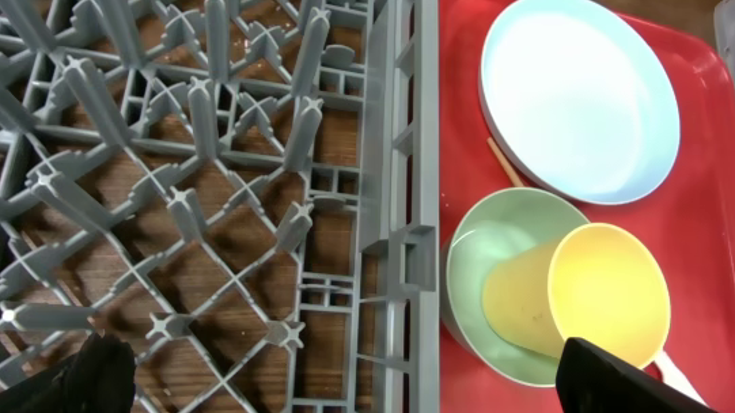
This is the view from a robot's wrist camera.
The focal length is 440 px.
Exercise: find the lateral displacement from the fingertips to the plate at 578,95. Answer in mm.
195 millimeters to the right
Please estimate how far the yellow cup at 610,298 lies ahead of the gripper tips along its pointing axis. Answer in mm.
135 millimeters
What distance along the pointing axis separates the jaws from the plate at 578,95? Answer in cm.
30.0 centimeters
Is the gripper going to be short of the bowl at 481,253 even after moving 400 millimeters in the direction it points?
No
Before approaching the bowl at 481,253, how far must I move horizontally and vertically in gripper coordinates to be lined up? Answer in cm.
9.5 centimeters to the right, then 9.4 centimeters down
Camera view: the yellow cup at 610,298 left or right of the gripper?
Right
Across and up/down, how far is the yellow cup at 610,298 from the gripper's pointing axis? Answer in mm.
155 millimeters to the right, then 89 millimeters down
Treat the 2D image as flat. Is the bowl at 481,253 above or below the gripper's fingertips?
Above
